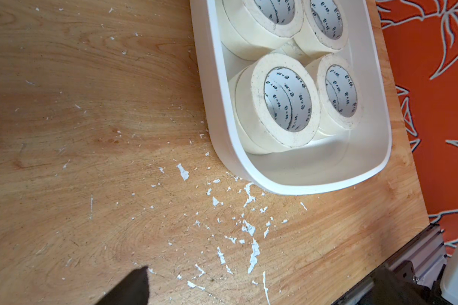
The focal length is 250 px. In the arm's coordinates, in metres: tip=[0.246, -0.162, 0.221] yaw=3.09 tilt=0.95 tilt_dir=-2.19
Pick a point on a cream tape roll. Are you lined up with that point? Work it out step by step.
Cream tape roll: at (271, 25)
Where the gripper would land, going straight down: (134, 242)
Gap right in the image ≈ 0.112 m
Gap up in the image ≈ 0.238 m
Image right, in the arm's axes = (cos(yaw), sin(yaw)) = (cos(3.09), sin(3.09)) = (-0.999, 0.052)
Image up, in the arm's axes = (-sin(yaw), cos(yaw)) = (-0.052, -0.999)
Move = gap right · image right + gap up · image up = 0.112 · (-0.999, 0.052) + 0.238 · (-0.052, -0.999) = (-0.124, -0.232) m
Goal = tip + move = (0.246, -0.162) + (-0.124, -0.232) = (0.122, -0.394) m
Distance to move = √((-0.124)² + (-0.232)²) = 0.263 m
Lined up (within 0.02 m)? 0.263 ≥ 0.02, so no
